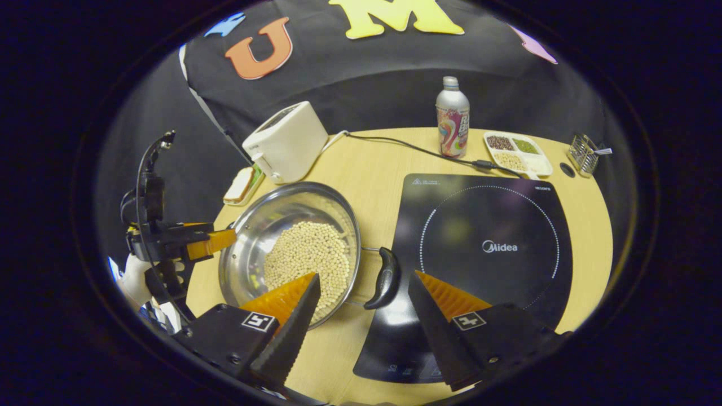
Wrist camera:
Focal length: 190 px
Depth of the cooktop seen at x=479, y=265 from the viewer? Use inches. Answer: I'd say 6.8 inches.
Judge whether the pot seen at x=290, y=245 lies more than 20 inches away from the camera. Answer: no
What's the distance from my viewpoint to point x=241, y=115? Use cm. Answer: 57.3 centimetres or so.
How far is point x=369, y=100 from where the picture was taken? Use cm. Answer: The depth is 48.2 centimetres.
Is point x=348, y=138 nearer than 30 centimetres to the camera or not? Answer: no
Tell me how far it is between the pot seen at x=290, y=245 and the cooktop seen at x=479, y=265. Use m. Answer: Close to 0.302 metres.
